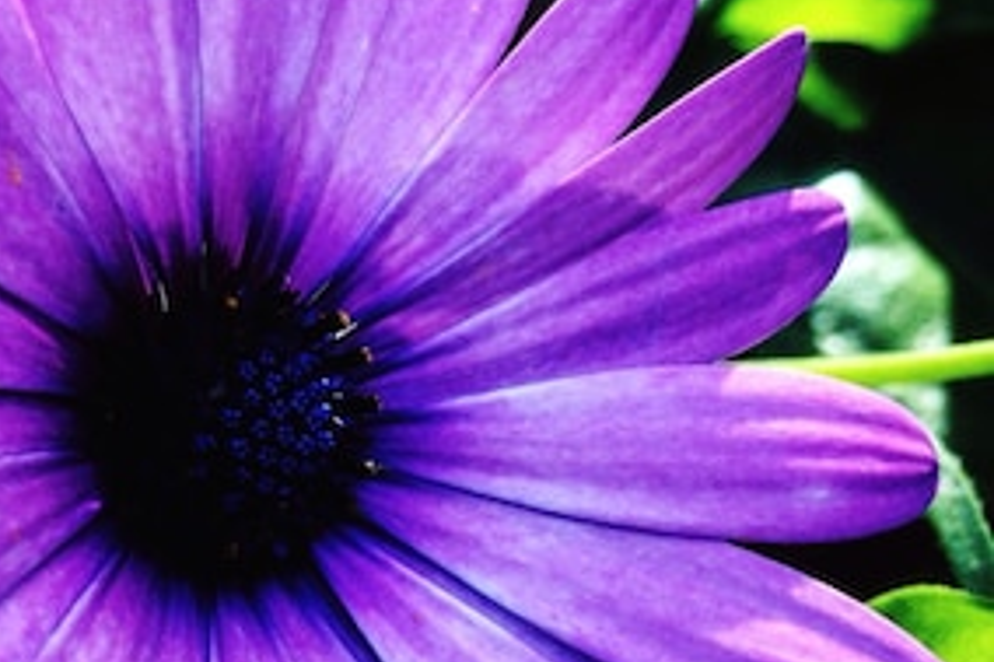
- How wide should I open the fingers to get around the flower disc florets at (225,422)?
- Roughly 1.3 centimeters.
- Distance of the flower disc florets at (225,422) from the lens?
- Roughly 14.7 centimeters.
